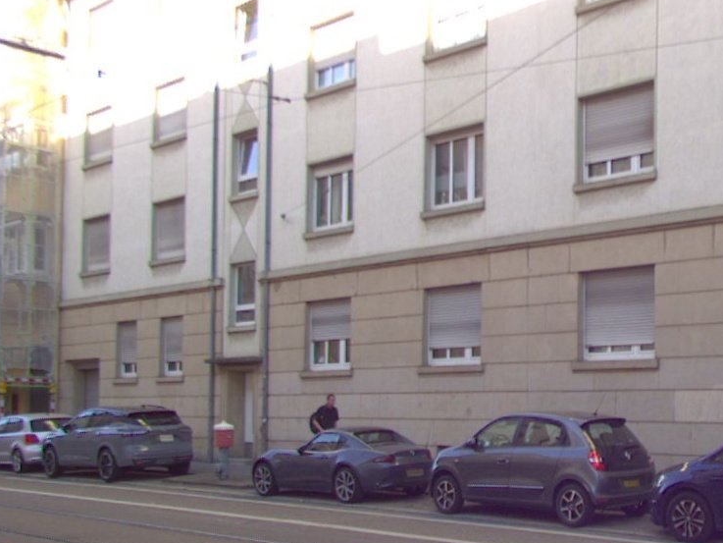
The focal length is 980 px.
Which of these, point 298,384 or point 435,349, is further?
point 298,384

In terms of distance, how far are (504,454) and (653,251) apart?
5.03m

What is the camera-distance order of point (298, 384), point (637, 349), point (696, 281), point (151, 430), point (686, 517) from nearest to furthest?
point (686, 517)
point (696, 281)
point (637, 349)
point (151, 430)
point (298, 384)

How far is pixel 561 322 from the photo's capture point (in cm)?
1805

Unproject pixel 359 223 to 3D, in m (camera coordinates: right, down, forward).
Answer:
(0.01, -1.04, 22.95)

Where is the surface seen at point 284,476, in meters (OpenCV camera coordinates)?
(-1.35, 3.55, 17.82)

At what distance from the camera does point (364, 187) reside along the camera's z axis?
904 inches

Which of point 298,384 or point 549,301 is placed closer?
point 549,301

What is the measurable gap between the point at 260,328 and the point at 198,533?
13.4 meters

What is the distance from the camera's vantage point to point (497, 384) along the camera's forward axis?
19.1m

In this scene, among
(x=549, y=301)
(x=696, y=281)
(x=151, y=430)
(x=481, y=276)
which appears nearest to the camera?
(x=696, y=281)

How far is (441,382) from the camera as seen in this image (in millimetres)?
20333

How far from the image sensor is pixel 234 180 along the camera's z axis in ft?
89.7

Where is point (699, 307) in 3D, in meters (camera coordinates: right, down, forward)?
(5.63, 0.54, 15.77)

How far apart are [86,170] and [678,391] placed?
22488mm

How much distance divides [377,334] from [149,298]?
32.3 feet

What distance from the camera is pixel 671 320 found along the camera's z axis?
16.2 meters

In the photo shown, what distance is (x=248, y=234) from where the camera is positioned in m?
26.4

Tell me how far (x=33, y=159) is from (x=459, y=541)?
1019 inches

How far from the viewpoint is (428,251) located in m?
20.9

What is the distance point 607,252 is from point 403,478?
5.38 metres

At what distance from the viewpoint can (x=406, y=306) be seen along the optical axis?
70.4 ft
